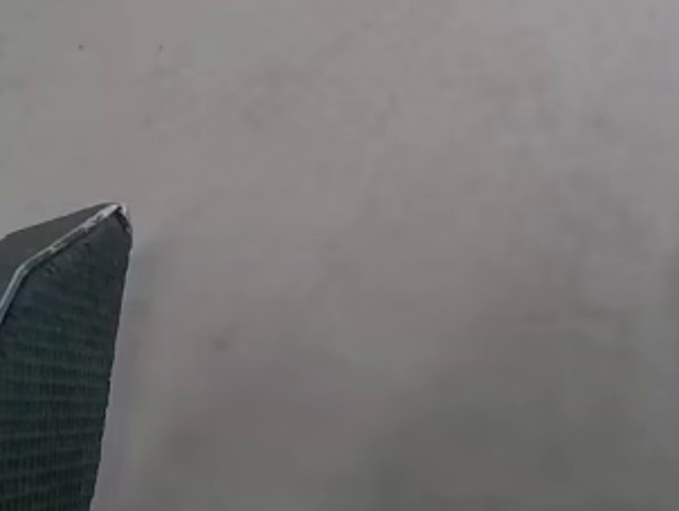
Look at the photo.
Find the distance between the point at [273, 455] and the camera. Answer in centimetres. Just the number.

9.9

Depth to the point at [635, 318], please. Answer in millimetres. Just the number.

108

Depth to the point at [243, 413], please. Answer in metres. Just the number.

0.103

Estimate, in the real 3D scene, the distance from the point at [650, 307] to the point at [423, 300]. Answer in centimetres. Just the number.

2.8

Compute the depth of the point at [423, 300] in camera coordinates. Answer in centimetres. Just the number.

11.3

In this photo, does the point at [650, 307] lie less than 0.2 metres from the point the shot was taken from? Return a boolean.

True

